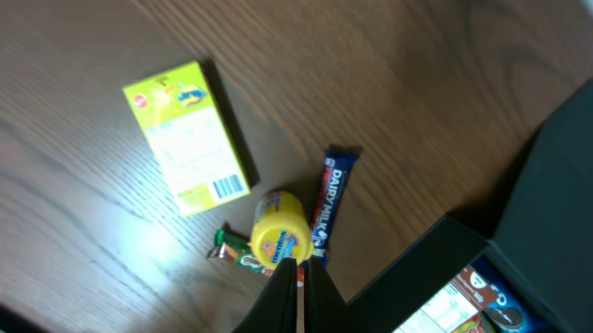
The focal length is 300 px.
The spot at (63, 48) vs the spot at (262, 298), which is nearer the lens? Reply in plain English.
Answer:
The spot at (262, 298), by the look of it.
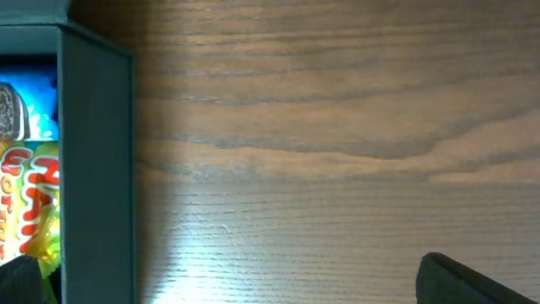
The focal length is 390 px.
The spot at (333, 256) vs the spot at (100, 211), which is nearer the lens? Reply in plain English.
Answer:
The spot at (100, 211), by the look of it.
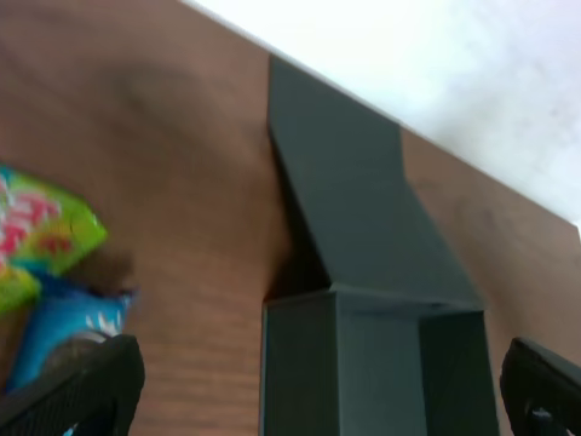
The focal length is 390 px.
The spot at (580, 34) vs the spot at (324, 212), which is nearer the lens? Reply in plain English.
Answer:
The spot at (324, 212), by the look of it.
